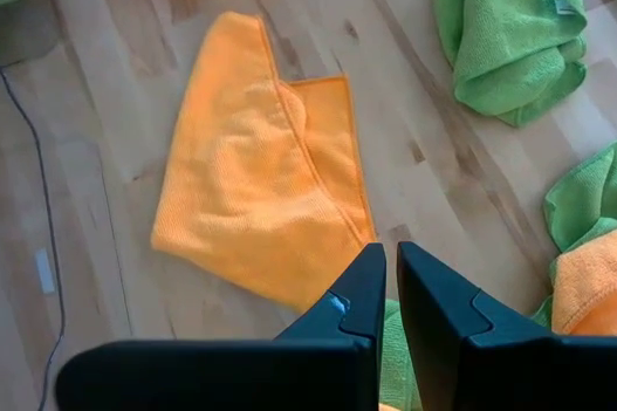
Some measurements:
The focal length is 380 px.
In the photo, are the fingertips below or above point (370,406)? above
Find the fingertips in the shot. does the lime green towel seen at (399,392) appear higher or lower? lower
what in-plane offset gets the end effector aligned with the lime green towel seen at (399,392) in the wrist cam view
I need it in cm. right: 1.6 cm, down: 16.7 cm
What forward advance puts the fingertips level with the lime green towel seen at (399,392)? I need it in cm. 10.7 cm
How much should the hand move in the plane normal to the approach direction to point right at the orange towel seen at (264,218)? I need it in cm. left: 9.1 cm, down: 7.0 cm
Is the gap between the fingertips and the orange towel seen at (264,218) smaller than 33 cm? yes
